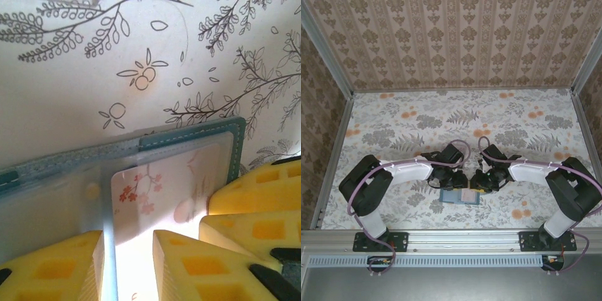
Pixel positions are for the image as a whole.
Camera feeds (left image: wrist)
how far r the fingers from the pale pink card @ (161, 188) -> 2.4 cm
